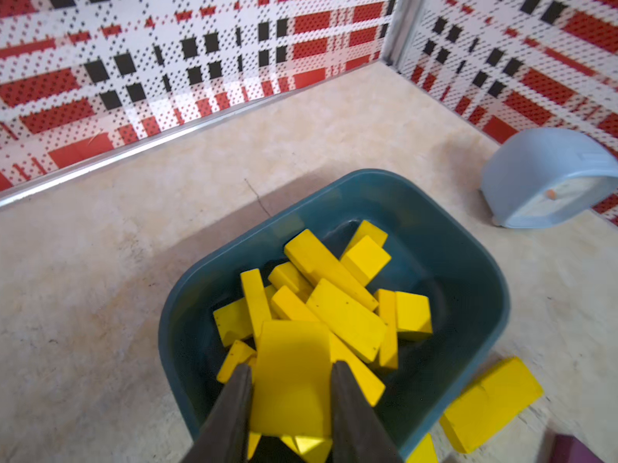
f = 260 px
<question>Which has the larger distance to the camera, pixel column 158, row 88 or pixel column 13, row 316?</question>
<answer>The more distant is pixel column 158, row 88.</answer>
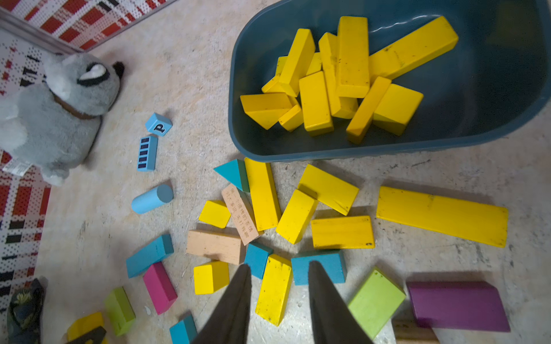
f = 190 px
<question>Which has the larger distance to the camera, pixel column 99, row 171 or pixel column 223, row 252?</question>
<answer>The more distant is pixel column 99, row 171.</answer>
